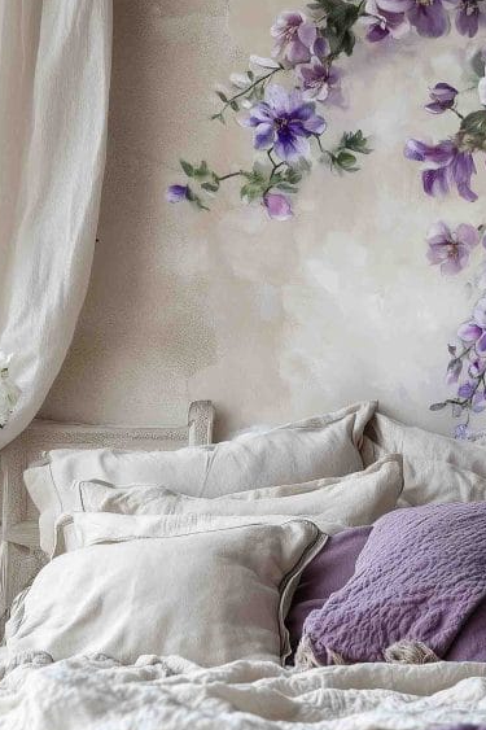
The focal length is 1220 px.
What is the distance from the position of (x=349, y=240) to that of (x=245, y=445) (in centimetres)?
65

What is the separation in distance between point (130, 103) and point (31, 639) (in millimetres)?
1560

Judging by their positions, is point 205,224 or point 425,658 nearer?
point 425,658

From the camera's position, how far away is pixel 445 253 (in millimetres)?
3119

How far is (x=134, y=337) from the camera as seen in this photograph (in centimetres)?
321

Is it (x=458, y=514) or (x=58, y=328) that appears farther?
(x=58, y=328)

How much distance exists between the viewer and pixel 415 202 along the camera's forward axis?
3.14 meters

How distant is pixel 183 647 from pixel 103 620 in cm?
18

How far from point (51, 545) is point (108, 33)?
1.30 meters

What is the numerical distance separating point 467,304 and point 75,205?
1013 mm

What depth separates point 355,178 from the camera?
3170mm

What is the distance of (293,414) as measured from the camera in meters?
3.15

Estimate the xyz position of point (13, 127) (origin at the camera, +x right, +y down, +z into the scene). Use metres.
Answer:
(-0.57, -0.59, 3.15)

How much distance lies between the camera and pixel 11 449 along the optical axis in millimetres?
3103

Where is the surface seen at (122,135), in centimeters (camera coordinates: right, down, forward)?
(-31, -60, 327)

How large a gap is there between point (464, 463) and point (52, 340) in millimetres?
1050

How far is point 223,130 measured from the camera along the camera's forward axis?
3.23m

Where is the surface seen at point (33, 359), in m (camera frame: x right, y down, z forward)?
(-0.51, -0.01, 3.03)

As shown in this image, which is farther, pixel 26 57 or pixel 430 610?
pixel 26 57

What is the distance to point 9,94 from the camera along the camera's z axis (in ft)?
10.3

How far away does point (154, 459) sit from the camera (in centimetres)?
285
